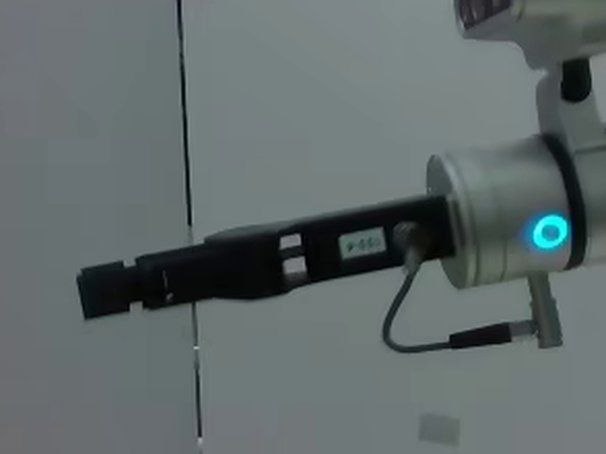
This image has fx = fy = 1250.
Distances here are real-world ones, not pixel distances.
est. distance point (x=137, y=21) to point (x=91, y=166): 154 mm
point (x=137, y=120) depth estimate: 996 mm
point (x=355, y=7)–point (x=271, y=81) distance: 90 mm
depth of point (x=355, y=7): 1008 mm
point (x=91, y=166) range from camera: 931 mm
